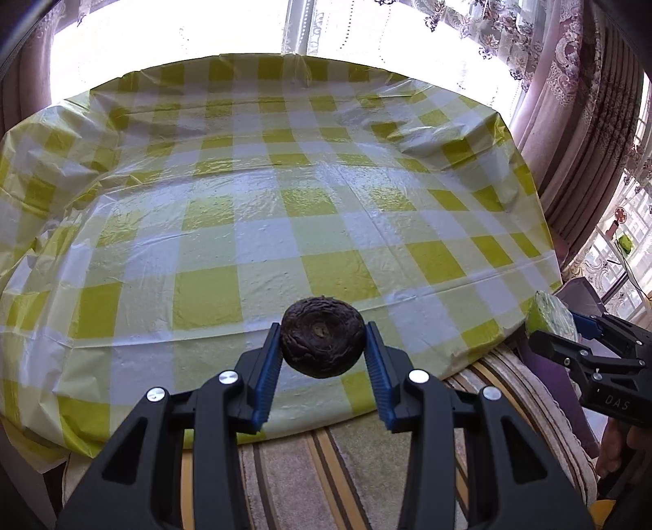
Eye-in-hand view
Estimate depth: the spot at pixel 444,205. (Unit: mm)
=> roughly 335mm
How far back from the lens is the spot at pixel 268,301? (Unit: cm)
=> roughly 18.9cm
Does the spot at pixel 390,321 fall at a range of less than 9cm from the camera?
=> no
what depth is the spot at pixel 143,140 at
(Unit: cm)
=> roughly 34.1cm
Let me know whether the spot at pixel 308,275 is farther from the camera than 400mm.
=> no
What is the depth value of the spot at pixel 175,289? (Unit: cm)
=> roughly 18.1cm
